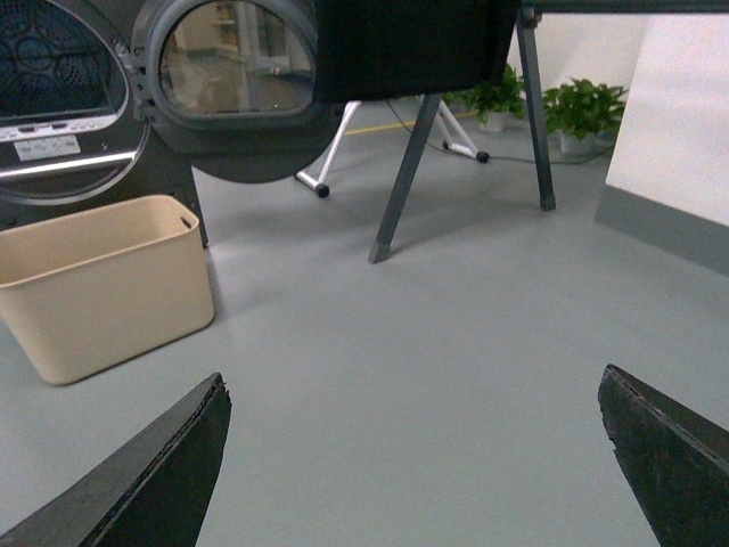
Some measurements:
- Of the two, the point at (650, 397) and the point at (199, 285), which is closest to the camera?
= point at (650, 397)
- The point at (44, 365) is less than 1400 mm from camera, true?
= Yes.
- Checking: how far is the point at (199, 285) from the point at (162, 107) (mm)? Just the number.
= 388
- Estimate the distance between the camera and the point at (162, 107). In mm, please. Just the number.
= 961
- please estimate depth for the point at (621, 431)
In mm, please. Just the number.
= 92
- Find the distance between the point at (141, 103) and the camera. In mm, please. Just the number.
= 965
- I need the actual distance from the point at (141, 103) to the point at (621, 431), not the on-screen one. In mm, please. Just the number.
= 1100
- Q: distance between the point at (650, 397) and the point at (44, 365) (mm)? Just the number.
= 999
